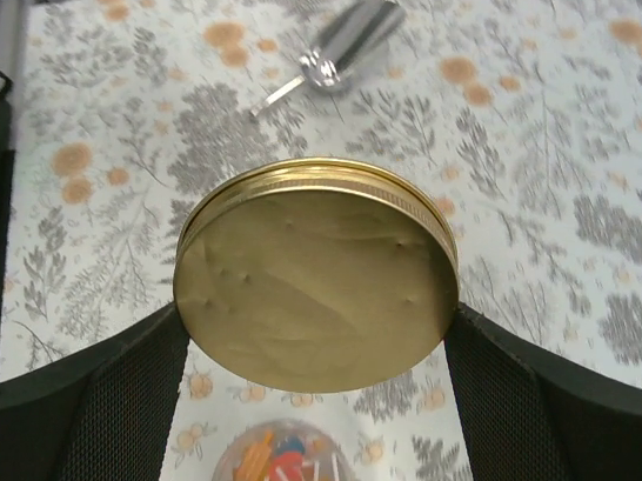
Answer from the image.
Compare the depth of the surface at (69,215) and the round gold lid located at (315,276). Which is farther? surface at (69,215)
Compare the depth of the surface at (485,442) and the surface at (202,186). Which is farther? surface at (202,186)
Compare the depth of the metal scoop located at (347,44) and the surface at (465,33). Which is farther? surface at (465,33)
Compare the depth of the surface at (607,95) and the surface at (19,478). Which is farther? surface at (607,95)
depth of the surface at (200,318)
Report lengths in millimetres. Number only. 134
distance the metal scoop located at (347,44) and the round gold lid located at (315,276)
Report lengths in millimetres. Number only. 375
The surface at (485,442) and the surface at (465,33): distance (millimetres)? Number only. 510
